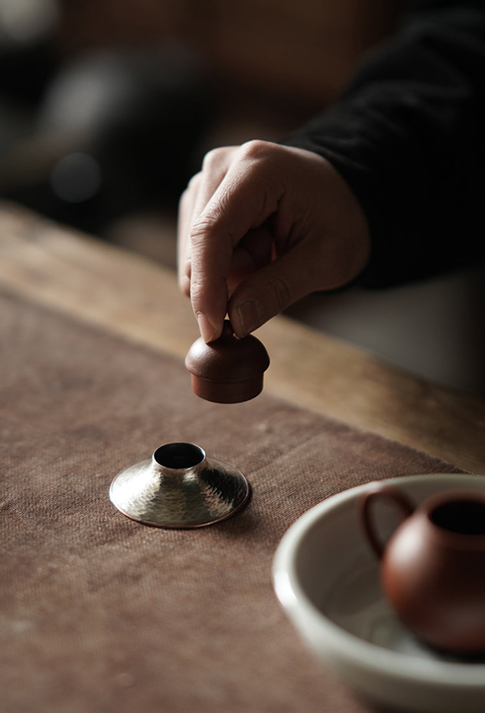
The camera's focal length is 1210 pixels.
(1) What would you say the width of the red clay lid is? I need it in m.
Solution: around 0.043 m
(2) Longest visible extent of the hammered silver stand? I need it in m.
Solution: around 0.074 m
